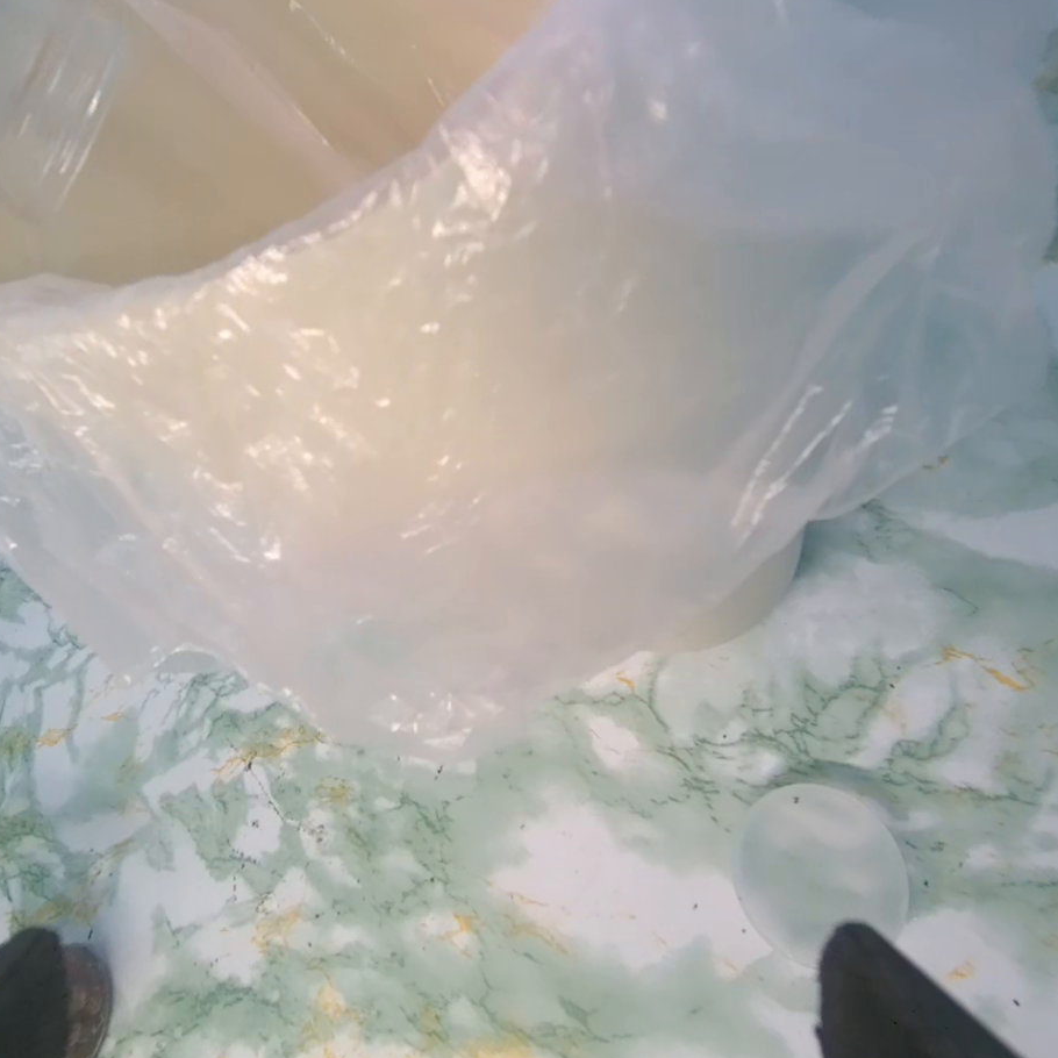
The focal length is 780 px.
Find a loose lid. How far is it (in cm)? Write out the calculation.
Location: (821, 869)
Edges: (738, 899), (893, 837)
Size in pixels = √((893 - 738)² + (899 - 837)²) = 167 px
Real size ≈ 5.6 cm
Distance = focal length · real size / size in pixels = 780 · 5.6 / 167 = 26.2 cm
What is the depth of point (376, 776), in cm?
37.0
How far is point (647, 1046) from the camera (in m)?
0.28
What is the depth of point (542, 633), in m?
0.13
